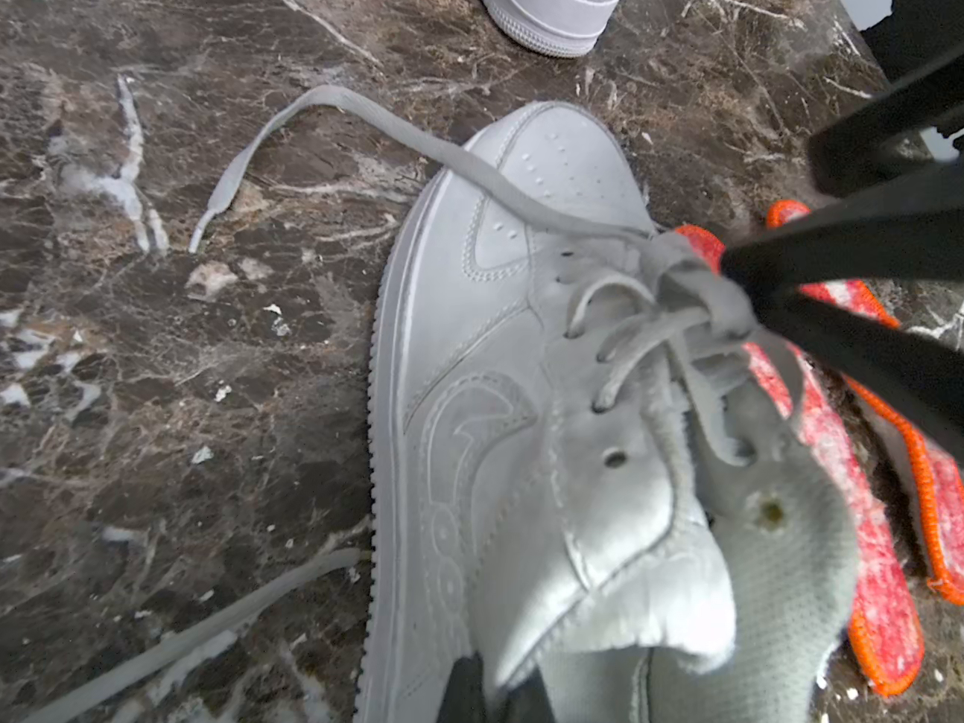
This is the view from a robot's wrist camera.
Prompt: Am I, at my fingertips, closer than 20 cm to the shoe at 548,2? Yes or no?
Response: no

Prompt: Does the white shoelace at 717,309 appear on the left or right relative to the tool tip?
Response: right

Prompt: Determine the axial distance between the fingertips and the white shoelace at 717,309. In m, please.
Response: 0.031

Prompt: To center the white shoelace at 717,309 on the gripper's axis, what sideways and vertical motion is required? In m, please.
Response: right: 0.045; up: 0.058

